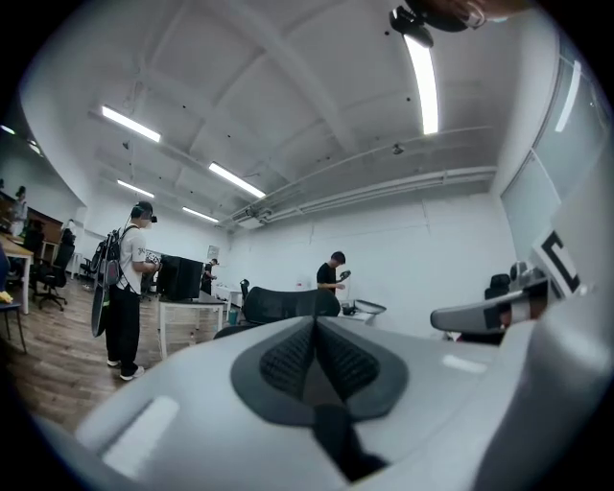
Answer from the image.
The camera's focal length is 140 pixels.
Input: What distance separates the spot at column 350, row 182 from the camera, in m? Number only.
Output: 3.09
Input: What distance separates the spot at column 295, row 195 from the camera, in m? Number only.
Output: 3.96
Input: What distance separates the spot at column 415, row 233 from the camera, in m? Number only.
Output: 2.20
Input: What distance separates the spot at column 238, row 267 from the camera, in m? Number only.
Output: 4.96
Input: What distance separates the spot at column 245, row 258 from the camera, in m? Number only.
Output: 4.84
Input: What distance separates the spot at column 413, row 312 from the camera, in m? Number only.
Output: 1.85
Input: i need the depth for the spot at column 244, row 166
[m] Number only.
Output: 3.09
